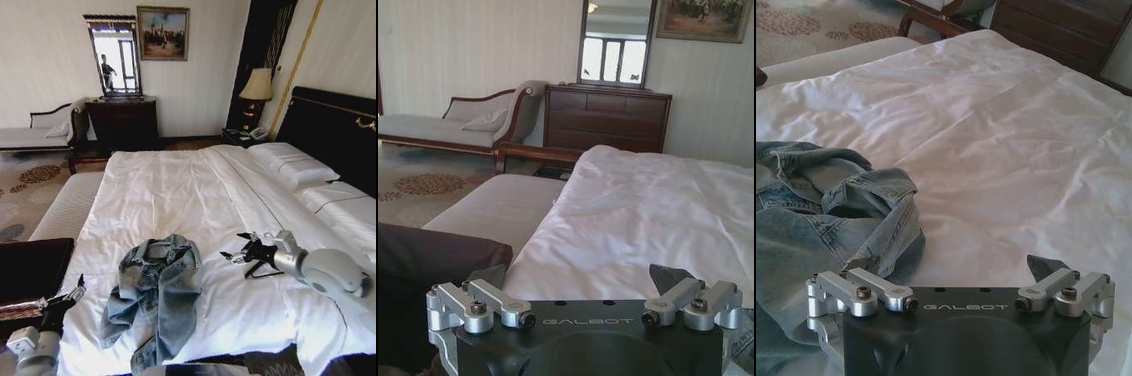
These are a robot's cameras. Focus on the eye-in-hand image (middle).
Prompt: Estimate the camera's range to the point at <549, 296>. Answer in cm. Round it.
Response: 51 cm

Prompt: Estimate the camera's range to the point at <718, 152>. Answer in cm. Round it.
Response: 355 cm

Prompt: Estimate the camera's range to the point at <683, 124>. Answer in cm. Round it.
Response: 352 cm

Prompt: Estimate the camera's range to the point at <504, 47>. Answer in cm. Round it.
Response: 358 cm

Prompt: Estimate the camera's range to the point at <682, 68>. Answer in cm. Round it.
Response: 337 cm

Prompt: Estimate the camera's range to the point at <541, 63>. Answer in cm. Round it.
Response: 357 cm

